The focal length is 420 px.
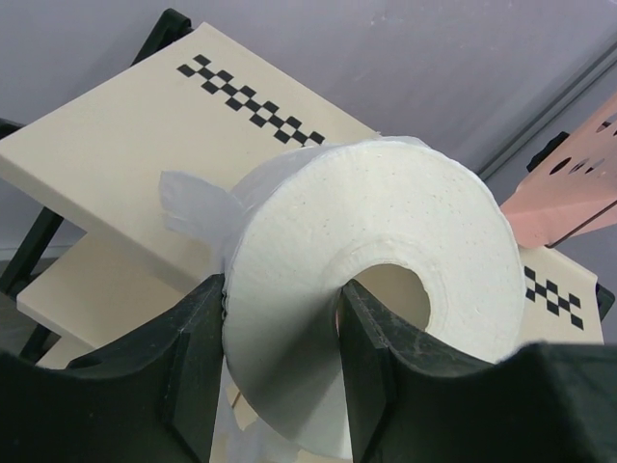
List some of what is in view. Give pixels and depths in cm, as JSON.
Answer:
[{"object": "plain white paper towel roll", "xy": [382, 213], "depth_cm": 13.4}, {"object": "pink music stand", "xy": [613, 145], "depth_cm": 37.6}, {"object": "shelf", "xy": [120, 145], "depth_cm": 27.3}]

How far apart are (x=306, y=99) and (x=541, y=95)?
589mm

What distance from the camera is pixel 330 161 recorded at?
0.417 feet

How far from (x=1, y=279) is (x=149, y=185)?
0.241 metres

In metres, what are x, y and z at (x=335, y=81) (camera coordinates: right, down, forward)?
(0.038, -0.211, 0.587)

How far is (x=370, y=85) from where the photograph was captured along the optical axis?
614mm

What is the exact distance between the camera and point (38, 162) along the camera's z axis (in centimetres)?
23.9

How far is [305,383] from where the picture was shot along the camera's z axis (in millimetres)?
142

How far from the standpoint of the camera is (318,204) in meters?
0.129

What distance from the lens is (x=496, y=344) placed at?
0.156 m

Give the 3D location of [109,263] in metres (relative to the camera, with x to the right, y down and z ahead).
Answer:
(-0.214, 0.035, 0.436)

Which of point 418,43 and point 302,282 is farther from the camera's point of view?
point 418,43

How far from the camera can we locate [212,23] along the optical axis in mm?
458

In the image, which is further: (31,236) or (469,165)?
(469,165)

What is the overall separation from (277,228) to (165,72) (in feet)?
0.879

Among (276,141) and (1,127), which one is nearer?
(1,127)

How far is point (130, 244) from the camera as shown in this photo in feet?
0.789

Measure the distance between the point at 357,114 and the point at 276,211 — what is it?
1.845 feet
